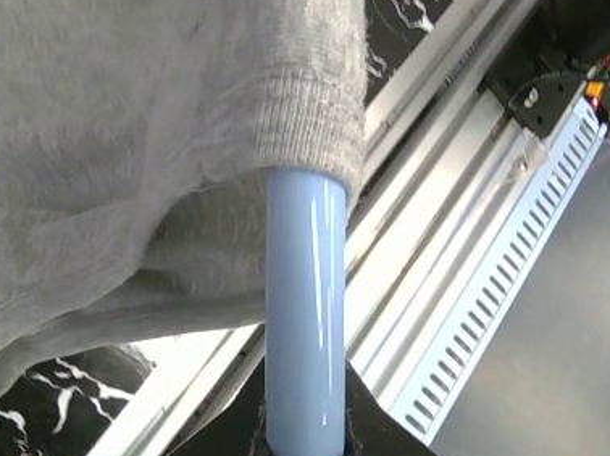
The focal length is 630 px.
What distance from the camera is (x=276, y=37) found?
0.327 feet

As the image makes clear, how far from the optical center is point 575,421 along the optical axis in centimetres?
45.8

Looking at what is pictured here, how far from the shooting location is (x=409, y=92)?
1.480 feet

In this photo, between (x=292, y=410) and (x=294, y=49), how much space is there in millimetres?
54

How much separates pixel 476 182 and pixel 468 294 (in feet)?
0.272

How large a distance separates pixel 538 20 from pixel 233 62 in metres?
0.467

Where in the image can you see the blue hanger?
[304, 306]

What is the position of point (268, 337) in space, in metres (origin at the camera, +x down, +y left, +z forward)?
(0.016, 0.005, 0.092)

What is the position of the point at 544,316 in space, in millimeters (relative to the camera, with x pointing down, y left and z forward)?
(67, -180, 464)

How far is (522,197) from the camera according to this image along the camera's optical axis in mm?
477

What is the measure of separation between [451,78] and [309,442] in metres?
0.423

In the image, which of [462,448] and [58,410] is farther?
[462,448]

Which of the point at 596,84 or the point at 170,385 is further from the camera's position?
the point at 596,84

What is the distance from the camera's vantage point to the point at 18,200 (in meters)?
0.279

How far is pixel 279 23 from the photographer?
100mm

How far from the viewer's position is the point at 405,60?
1.489 feet

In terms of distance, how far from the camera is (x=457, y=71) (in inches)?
18.75

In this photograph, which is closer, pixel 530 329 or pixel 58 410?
pixel 58 410
